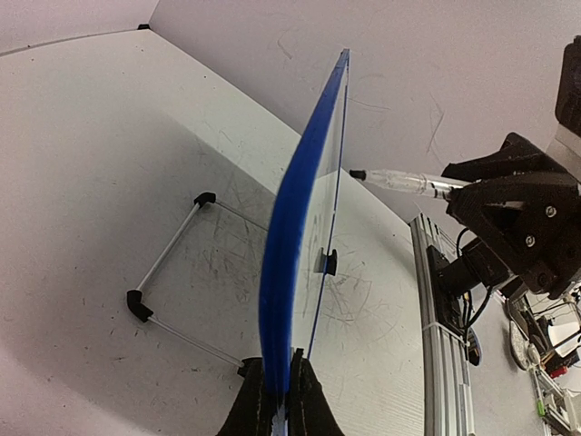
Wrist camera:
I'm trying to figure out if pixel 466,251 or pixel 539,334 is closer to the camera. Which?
pixel 466,251
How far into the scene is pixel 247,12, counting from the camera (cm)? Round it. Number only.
51
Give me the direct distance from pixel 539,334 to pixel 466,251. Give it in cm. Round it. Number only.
62
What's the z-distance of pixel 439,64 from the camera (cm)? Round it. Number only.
48
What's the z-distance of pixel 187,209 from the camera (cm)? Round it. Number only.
30
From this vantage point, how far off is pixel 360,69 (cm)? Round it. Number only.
53
